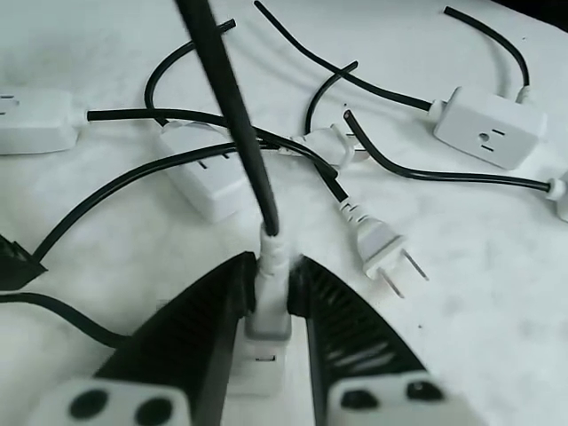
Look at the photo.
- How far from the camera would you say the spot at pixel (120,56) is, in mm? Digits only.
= 238
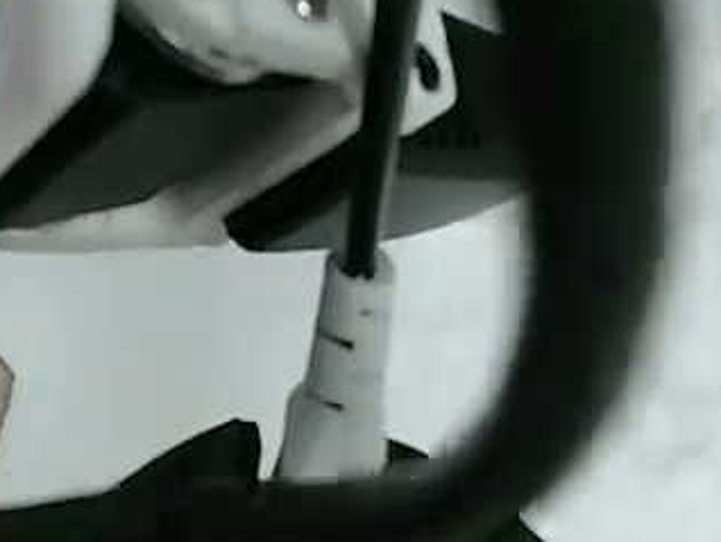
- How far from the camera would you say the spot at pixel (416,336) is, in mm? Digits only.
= 280
